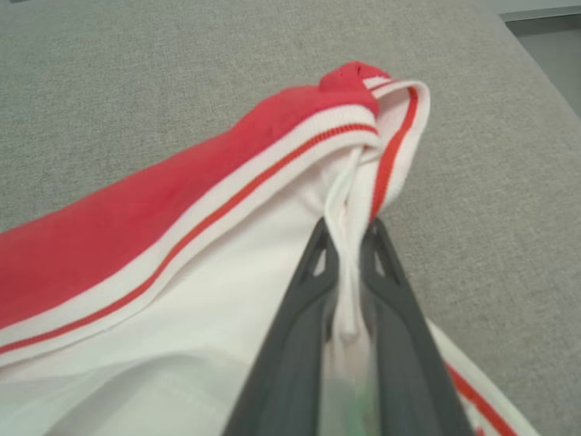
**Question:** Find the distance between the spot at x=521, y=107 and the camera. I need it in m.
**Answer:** 0.220 meters

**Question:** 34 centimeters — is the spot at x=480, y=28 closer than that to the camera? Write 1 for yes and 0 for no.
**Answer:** 1

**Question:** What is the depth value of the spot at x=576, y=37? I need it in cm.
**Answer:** 67.5 centimeters

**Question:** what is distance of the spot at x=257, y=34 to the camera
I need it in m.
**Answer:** 0.261 meters

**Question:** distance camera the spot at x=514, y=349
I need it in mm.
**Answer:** 159 millimeters

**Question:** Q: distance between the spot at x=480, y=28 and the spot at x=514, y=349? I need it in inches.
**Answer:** 8.9 inches

